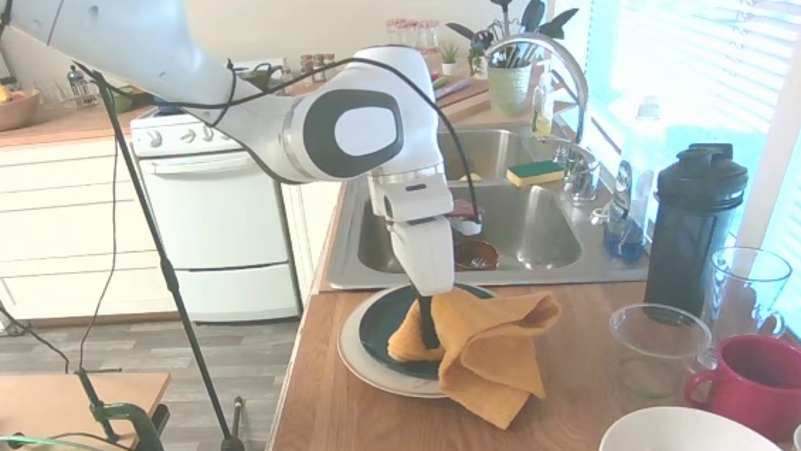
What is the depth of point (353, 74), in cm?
55.8
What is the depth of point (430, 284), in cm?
57.3
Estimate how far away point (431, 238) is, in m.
0.565
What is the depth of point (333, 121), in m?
0.525
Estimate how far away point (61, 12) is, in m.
0.415
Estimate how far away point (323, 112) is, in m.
0.526
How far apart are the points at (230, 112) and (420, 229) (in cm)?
23.8
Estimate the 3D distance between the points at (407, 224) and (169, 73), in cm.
26.8
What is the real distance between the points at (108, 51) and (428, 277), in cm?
34.9
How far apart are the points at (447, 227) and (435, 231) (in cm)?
1.3
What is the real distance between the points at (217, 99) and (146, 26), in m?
0.150
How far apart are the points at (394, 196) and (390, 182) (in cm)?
2.6
